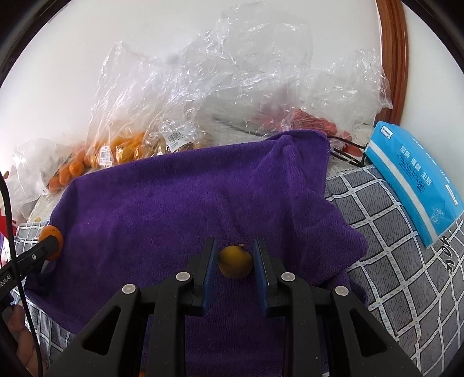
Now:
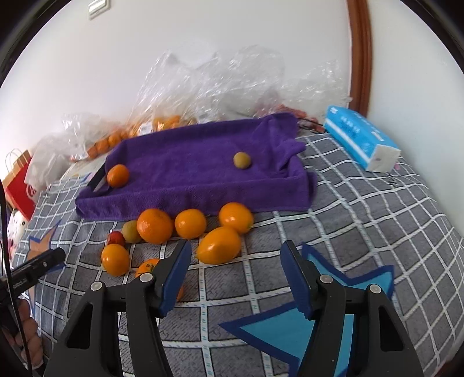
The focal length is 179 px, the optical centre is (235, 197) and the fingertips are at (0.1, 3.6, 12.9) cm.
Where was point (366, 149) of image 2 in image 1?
[436, 219]
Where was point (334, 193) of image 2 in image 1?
[385, 326]
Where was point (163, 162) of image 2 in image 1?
[113, 232]
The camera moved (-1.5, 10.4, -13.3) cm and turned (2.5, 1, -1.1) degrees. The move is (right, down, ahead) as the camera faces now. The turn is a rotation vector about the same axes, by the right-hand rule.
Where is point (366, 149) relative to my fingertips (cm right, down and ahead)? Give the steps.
Same point in image 1: (436, 219)
Lens distortion: too large to triangulate
Depth: about 22.0 cm
Right of the camera: about 20.7 cm
Down from the camera: about -7.6 cm
From the fingertips = (right, down, depth) - fingertips = (20.7, -7.6, 22.0) - (0.1, 3.6, 12.9) = (20.6, -11.2, 9.1) cm
Between the fingers? no
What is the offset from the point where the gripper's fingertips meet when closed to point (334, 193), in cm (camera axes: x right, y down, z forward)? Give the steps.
Same point in image 1: (385, 326)
Lens distortion: too large to triangulate
Depth: about 19.6 cm
Right of the camera: about 12.2 cm
Down from the camera: about -0.5 cm
From the fingertips = (right, down, depth) - fingertips = (12.2, -0.5, 19.6) - (0.1, 3.6, 12.9) = (12.1, -4.1, 6.7) cm
Between the fingers? no
